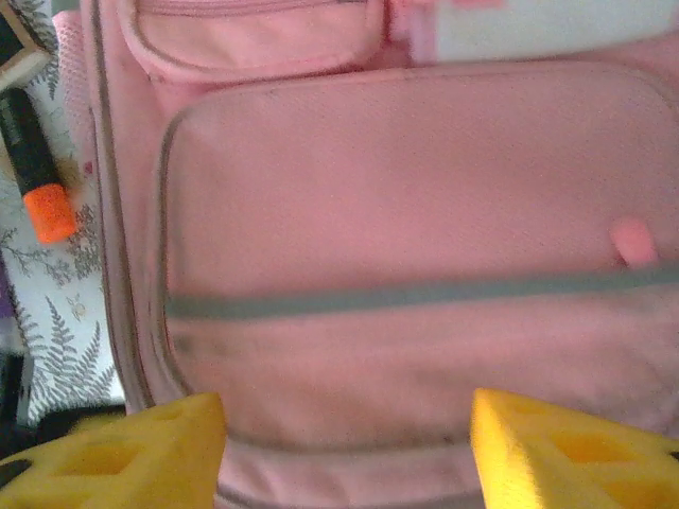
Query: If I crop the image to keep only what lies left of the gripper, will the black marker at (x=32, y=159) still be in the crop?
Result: yes
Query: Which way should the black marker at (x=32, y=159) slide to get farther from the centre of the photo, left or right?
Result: left
